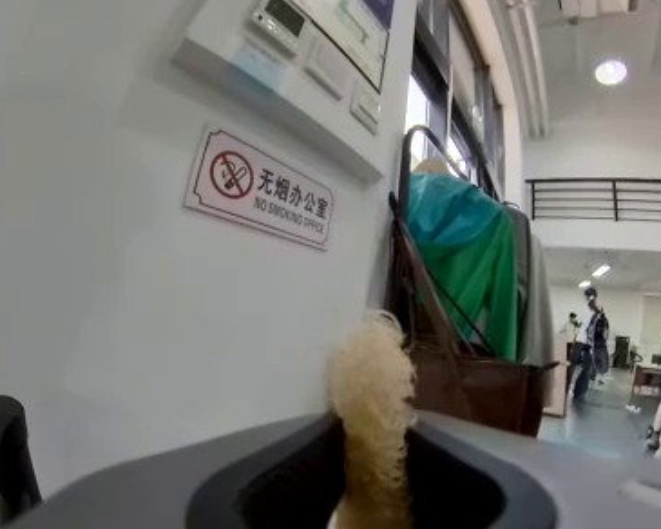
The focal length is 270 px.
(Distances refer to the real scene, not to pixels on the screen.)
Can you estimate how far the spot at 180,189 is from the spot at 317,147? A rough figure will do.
10 inches
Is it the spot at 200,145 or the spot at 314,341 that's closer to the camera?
the spot at 200,145
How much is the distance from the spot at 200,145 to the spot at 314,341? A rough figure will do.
14 inches
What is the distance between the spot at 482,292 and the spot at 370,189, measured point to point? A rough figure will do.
14 inches
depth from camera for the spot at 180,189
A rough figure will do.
12 inches
